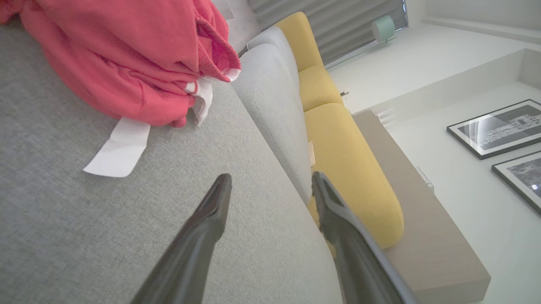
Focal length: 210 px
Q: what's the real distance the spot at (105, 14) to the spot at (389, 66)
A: Roughly 2926 millimeters.
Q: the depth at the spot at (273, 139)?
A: Roughly 697 millimeters.
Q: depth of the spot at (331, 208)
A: Roughly 80 millimeters.
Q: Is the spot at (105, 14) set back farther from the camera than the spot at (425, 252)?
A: No.
